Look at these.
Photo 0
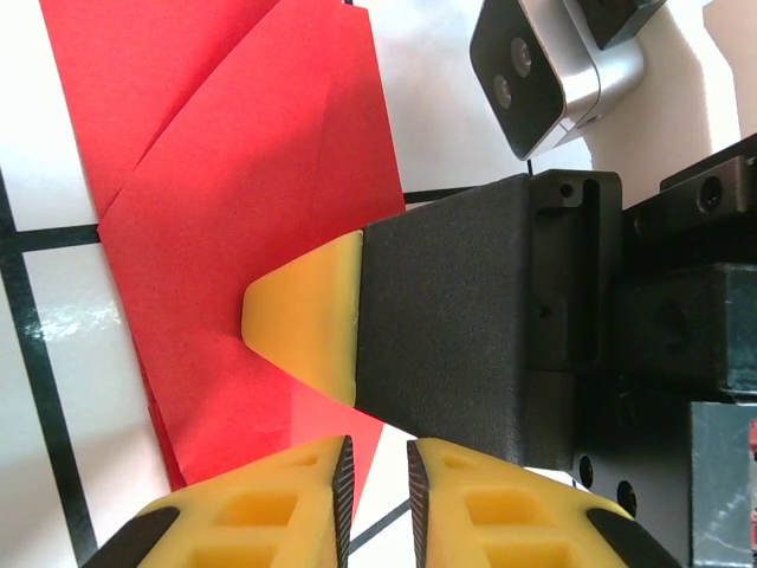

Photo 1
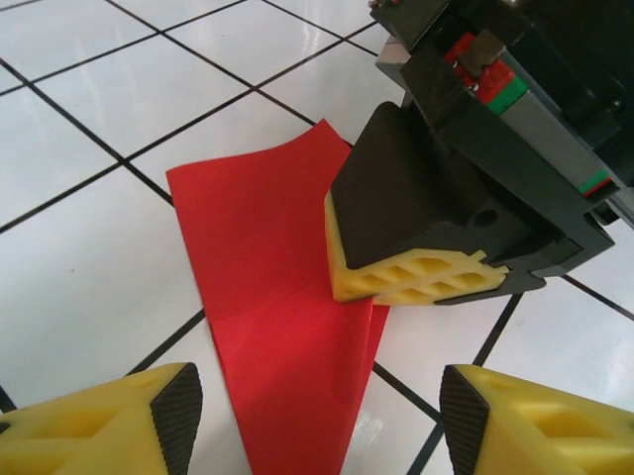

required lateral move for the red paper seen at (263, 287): left
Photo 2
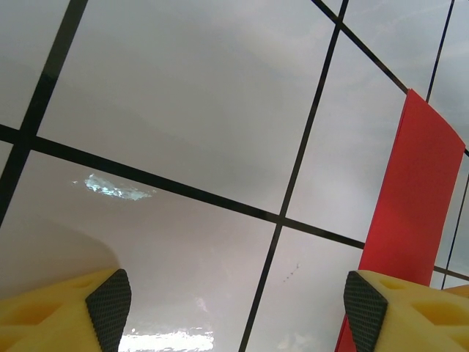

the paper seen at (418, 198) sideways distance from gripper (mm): right: 128
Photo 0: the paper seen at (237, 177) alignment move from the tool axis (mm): left: 37, up: 44
